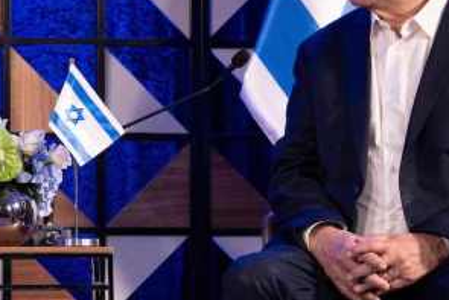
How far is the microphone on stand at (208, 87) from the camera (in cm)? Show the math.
Edges: (125, 132), (250, 51)
True size ~ 40.6 cm
Size in the image = sqrt((250 - 125)**2 + (132 - 51)**2) = 149 px
Focal length ~ 1520 px
Distance = focal length * true size / size in the image = 1520 * 40.6 / 149 = 414.2 cm
